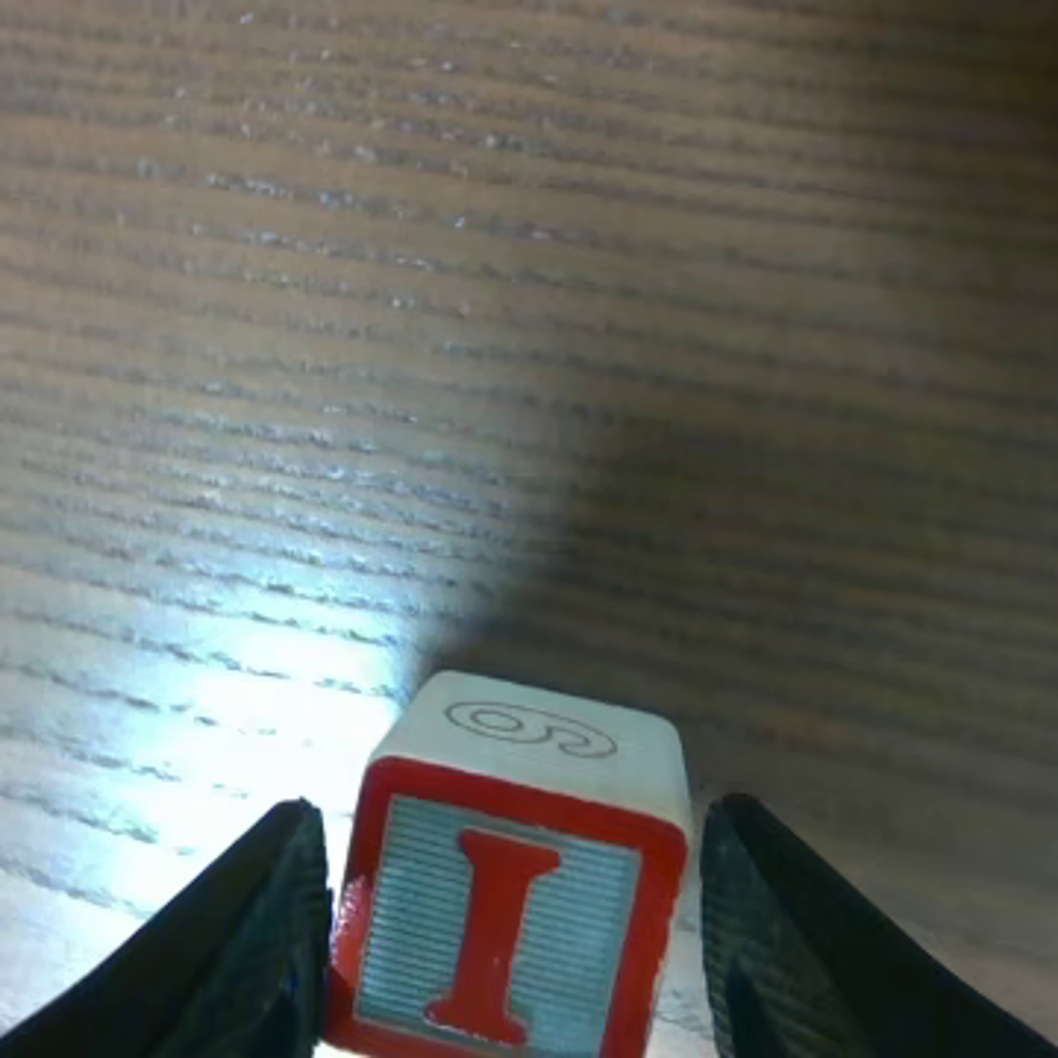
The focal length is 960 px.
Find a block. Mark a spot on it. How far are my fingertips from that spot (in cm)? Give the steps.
Where the fingertips would meet: pixel (500, 875), depth: about 9.5 cm
Block: pixel (521, 812), depth: about 8.3 cm
Ahead = object depth - fingertip depth = 8.3 - 9.5 = -1.2 cm
Right of the fingertips: about 0.2 cm
Down from the fingertips: about -1.0 cm
Straight-line distance = sqrt(ahead^2 + right^2 + down^2) = sqrt((-1.2)^2 + 0.2^2 + (-1.0)^2) = 1.6 cm
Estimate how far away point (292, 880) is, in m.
0.085
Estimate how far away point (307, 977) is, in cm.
8.9
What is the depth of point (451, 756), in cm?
8.7
